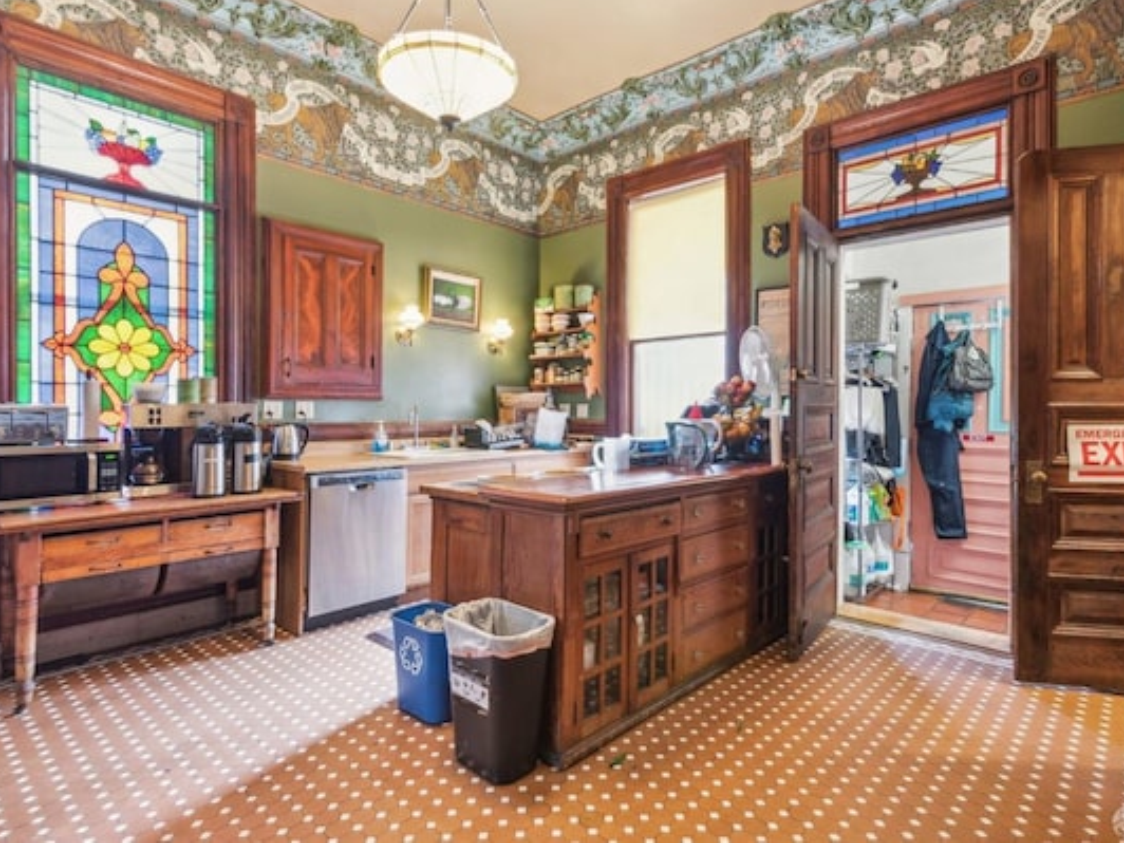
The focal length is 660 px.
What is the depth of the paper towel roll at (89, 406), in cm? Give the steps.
Edges: (90, 373), (90, 440)
Actual span ~ 33.0 cm
Span in pixels = 440 - 373 = 67 px
Depth = focal length * actual span / span in pixels = 660 * 33.0 / 67 = 325.1 cm
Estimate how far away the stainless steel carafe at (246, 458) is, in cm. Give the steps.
Edges: (248, 422), (248, 493)
Actual span ~ 36.9 cm
Span in pixels = 493 - 422 = 71 px
Depth = focal length * actual span / span in pixels = 660 * 36.9 / 71 = 343.0 cm
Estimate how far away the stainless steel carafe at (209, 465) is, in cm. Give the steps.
Edges: (210, 423), (210, 497)
Actual span ~ 36.7 cm
Span in pixels = 497 - 423 = 74 px
Depth = focal length * actual span / span in pixels = 660 * 36.7 / 74 = 327.3 cm
